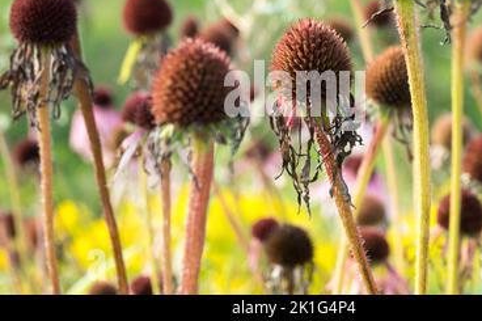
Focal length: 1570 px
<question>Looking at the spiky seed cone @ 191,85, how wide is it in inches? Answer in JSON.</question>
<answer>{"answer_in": 1.2}</answer>
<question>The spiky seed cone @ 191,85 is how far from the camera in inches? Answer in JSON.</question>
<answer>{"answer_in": 20.7}</answer>
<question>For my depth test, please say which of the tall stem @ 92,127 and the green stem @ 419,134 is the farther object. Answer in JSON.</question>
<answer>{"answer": "tall stem"}</answer>
